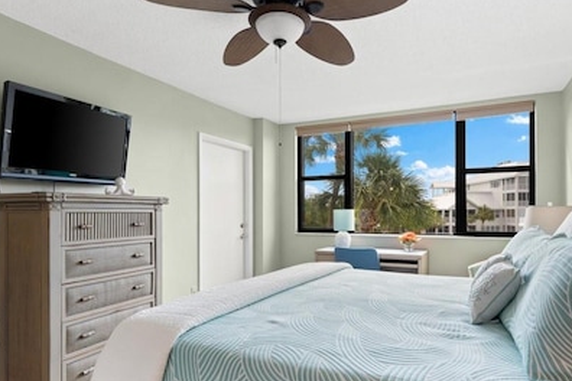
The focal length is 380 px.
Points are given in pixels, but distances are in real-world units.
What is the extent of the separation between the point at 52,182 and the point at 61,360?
120 cm

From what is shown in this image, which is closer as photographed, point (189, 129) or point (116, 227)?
point (116, 227)

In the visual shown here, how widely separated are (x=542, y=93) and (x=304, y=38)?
3.03m

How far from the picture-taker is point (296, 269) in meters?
2.36

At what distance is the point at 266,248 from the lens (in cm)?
490

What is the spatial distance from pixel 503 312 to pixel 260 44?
1.78m

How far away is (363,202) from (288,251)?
47.7 inches

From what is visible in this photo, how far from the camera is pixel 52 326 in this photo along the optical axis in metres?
2.12

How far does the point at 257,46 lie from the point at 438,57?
1.55 m

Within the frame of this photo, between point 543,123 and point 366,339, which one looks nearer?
point 366,339

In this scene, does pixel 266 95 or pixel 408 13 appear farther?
pixel 266 95

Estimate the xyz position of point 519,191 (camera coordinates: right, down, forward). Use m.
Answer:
(2.56, 0.01, 3.97)

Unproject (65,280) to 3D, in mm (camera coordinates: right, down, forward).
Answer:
(-1201, 505, 2197)

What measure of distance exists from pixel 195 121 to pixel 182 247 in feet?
4.23

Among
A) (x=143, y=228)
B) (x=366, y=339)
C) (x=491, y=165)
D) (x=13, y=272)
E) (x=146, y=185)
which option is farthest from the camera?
(x=491, y=165)

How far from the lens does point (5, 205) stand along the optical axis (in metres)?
2.35

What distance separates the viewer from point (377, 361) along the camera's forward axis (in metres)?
1.03

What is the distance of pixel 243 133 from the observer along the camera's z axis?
479cm

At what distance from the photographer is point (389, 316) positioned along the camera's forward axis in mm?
1488

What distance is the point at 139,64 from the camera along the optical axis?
10.7 ft

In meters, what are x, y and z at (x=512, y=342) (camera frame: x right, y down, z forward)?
(0.73, 0.49, 1.14)

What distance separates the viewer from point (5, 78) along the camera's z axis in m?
2.56

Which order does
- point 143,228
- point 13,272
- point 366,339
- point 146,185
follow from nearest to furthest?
point 366,339
point 13,272
point 143,228
point 146,185
